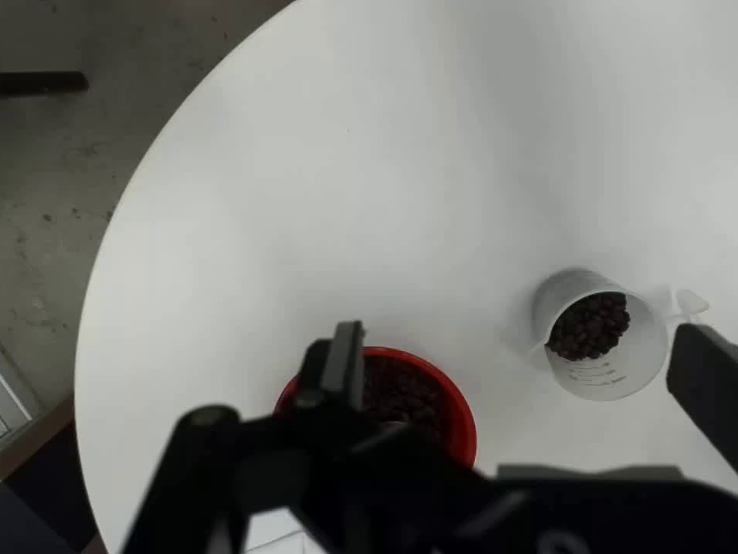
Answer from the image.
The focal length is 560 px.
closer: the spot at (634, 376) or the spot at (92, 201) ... the spot at (634, 376)
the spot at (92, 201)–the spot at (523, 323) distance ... 45.7 inches
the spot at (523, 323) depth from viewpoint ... 18.6 inches
